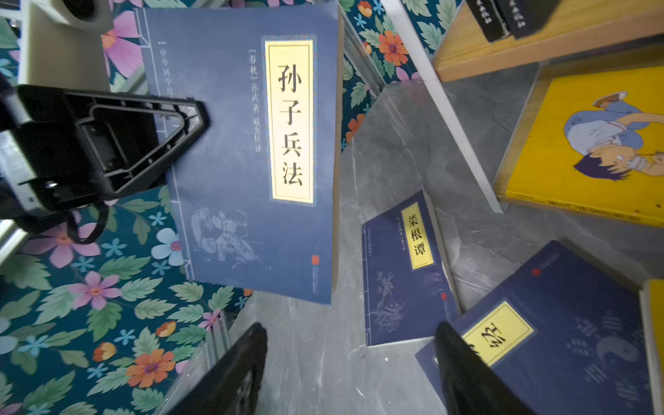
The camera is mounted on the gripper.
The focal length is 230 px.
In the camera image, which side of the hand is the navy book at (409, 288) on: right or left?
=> right
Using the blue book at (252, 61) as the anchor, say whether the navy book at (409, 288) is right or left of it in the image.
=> right
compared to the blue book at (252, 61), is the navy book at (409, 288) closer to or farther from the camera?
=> farther
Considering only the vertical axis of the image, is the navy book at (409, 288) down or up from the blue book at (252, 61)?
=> down
